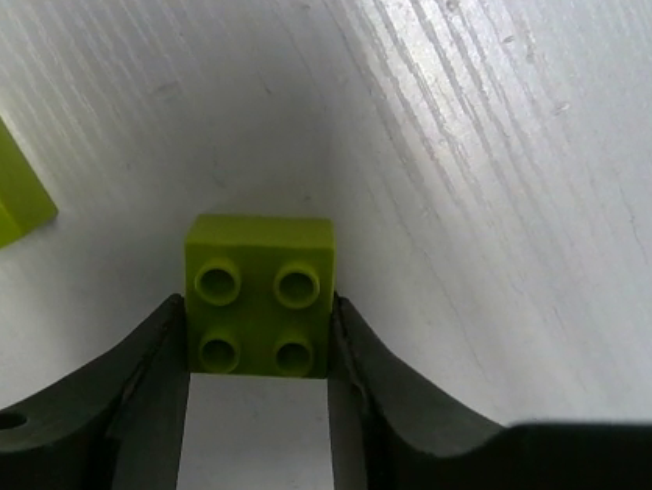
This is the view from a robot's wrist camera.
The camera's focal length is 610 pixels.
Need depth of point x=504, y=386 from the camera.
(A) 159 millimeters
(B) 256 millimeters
A
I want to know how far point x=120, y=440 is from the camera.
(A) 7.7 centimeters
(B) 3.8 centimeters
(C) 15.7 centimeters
A
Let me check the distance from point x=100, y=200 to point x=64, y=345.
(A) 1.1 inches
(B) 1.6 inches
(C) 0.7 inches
B
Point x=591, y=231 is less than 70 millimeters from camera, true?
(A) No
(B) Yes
A
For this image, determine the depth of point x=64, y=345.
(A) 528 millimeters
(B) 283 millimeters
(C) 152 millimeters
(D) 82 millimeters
C
